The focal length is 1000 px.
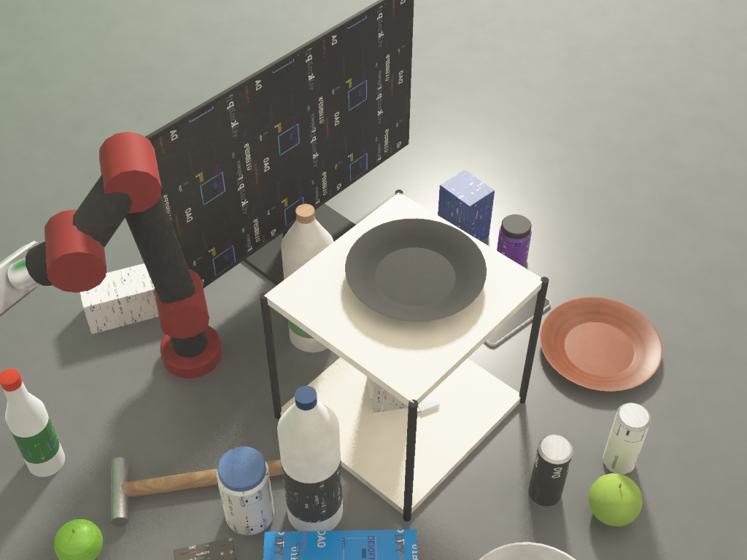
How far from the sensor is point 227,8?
2556 millimetres

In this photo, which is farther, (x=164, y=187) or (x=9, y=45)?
(x=9, y=45)

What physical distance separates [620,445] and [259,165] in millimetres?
762

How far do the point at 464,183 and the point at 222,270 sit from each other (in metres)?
0.493

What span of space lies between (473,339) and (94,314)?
745mm

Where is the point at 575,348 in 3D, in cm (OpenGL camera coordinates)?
(36.6, -12.3, -180.0)

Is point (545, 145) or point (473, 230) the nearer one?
point (473, 230)

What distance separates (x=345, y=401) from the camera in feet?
5.597

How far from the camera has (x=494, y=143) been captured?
2.195 m

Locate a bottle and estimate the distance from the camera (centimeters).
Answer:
(31, 426), 152.3 centimeters

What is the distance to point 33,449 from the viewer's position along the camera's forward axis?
1.563m

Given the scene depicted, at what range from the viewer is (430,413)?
168.9 cm

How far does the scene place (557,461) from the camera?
148.9 cm

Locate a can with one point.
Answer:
(626, 438)

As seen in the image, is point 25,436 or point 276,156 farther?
point 276,156

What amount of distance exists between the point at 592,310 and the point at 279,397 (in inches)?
24.08

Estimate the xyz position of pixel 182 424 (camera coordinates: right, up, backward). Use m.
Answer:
(-0.325, -0.245, -1.693)

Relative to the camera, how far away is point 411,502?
1.528 metres

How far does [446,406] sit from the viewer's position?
1.699 m
